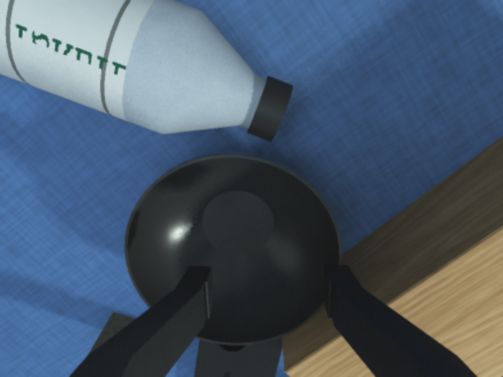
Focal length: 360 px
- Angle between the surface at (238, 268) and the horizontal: 32°
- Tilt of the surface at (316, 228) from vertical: 38°
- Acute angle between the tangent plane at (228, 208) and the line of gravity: 90°
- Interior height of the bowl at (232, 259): 4 centimetres
